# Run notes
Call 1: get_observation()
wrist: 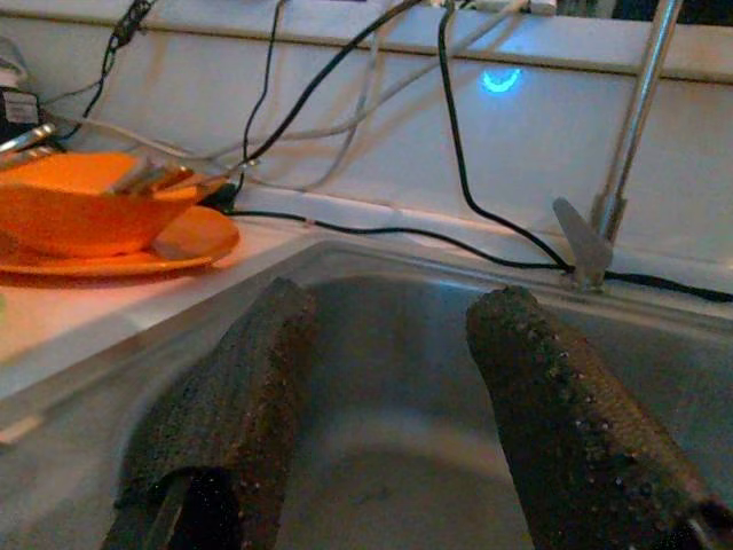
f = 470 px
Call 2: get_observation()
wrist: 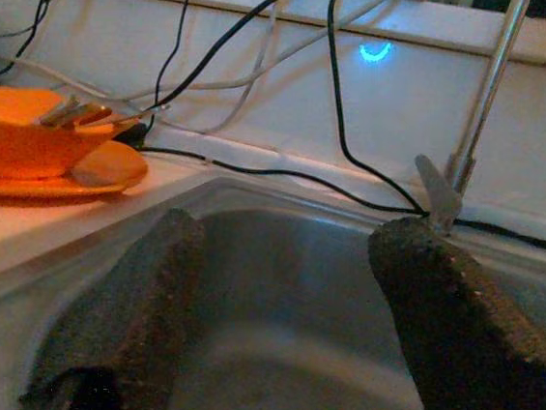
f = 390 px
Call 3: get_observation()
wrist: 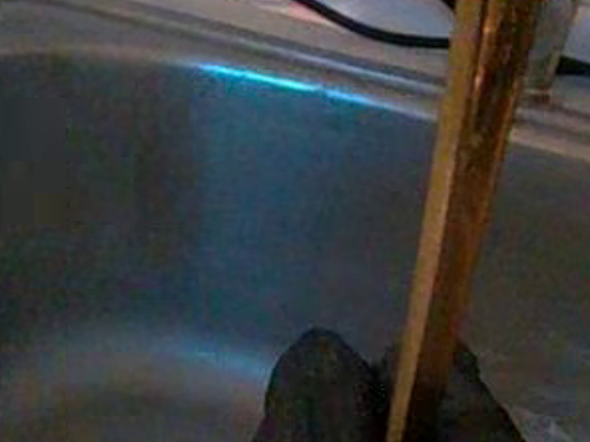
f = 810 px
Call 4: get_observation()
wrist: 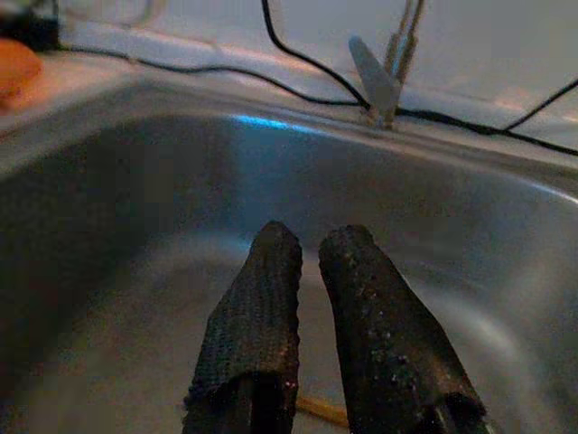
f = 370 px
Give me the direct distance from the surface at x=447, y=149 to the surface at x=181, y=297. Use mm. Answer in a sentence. The straight-line distance between the surface at x=447, y=149 and the surface at x=181, y=297 is 305 millimeters.
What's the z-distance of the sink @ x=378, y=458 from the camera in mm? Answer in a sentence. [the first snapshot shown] The range from the camera to the sink @ x=378, y=458 is 417 millimeters.
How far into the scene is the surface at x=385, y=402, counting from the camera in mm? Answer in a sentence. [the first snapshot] The camera depth at the surface at x=385, y=402 is 433 millimeters.
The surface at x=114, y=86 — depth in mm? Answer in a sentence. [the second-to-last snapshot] Looking through the camera, the surface at x=114, y=86 is about 355 millimeters away.
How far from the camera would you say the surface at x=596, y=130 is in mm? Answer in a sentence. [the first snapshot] The camera is separated from the surface at x=596, y=130 by 432 millimeters.
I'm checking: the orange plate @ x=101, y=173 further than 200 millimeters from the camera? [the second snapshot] yes
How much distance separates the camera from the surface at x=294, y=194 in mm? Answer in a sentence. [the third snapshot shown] The camera sees the surface at x=294, y=194 at a depth of 378 millimeters.
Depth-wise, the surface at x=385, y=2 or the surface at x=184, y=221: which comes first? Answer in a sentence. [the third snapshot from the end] Between the surface at x=385, y=2 and the surface at x=184, y=221, the one that comes first in depth is the surface at x=184, y=221.
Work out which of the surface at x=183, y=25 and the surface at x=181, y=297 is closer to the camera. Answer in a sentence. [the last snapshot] Of the surface at x=181, y=297 and the surface at x=183, y=25, the one nearer the lens is the surface at x=181, y=297.
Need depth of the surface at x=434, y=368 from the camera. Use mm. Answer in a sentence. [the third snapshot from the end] The distance from the camera to the surface at x=434, y=368 is 75 millimeters.
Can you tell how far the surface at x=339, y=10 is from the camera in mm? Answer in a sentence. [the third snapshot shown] Measured from the camera, the surface at x=339, y=10 is 422 millimeters away.
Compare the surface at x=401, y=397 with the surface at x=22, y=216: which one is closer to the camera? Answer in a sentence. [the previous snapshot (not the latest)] Of the two, the surface at x=401, y=397 and the surface at x=22, y=216, the one nearest the camera is the surface at x=401, y=397.
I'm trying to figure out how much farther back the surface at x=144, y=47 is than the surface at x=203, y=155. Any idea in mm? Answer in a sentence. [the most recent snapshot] Depth-wise, the surface at x=144, y=47 exceeds the surface at x=203, y=155 by 68 millimeters.
